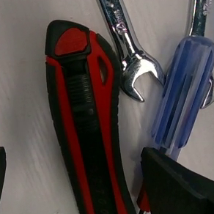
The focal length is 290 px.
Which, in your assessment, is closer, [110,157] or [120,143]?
[110,157]

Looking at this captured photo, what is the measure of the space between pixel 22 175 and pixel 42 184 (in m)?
0.014

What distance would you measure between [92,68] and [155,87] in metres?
0.046

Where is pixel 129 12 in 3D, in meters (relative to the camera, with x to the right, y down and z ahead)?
(0.012, -0.050, 0.155)

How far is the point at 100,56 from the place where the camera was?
13.6 cm

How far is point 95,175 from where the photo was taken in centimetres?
15.0

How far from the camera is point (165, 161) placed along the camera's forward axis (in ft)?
0.396

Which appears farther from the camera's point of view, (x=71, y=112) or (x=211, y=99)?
(x=211, y=99)

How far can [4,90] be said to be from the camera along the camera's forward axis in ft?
0.516

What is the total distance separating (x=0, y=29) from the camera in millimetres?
149

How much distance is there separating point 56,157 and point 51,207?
0.034 metres

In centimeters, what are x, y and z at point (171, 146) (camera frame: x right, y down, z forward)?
(3.6, 2.2, 16.5)

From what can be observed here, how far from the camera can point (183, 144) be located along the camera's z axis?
166 millimetres

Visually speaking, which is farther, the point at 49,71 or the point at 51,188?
the point at 51,188

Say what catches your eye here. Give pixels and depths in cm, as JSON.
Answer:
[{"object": "red-and-black utility knife", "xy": [87, 152], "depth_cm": 14.7}]

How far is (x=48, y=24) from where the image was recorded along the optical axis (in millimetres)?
139

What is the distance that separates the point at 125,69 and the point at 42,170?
7.8 centimetres

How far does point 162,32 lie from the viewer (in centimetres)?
16.0
